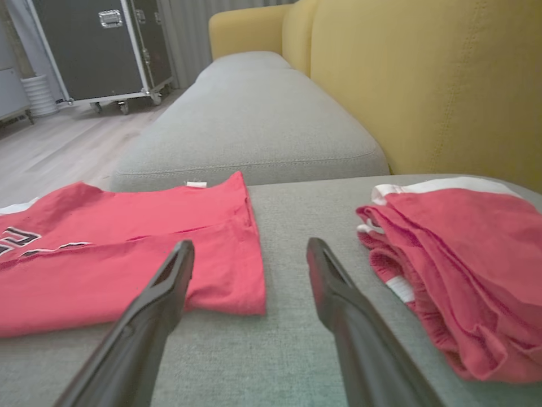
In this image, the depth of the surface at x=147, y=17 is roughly two hundred forty-three centimetres.
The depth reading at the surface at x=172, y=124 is sixty-six centimetres.
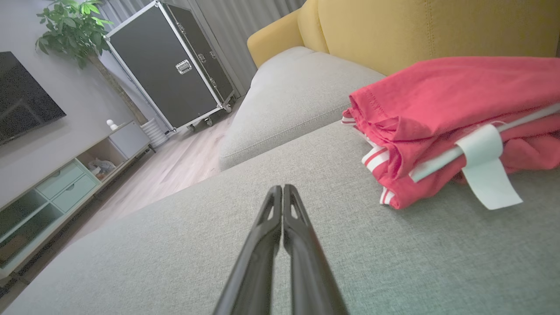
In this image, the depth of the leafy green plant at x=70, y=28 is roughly two hundred twenty-eight centimetres.
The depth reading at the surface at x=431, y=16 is forty-one centimetres.
